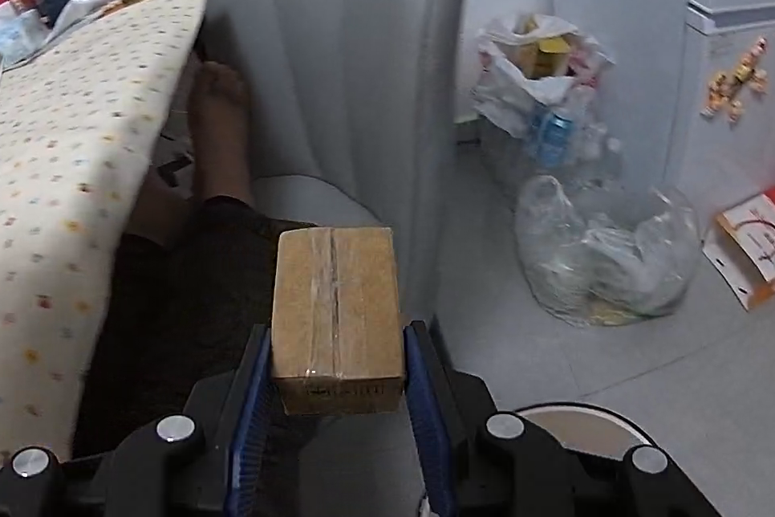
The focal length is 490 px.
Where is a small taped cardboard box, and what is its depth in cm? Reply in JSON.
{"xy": [338, 318], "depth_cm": 11.6}
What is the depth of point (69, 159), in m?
0.305
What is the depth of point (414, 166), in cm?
37.5
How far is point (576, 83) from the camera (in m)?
0.905
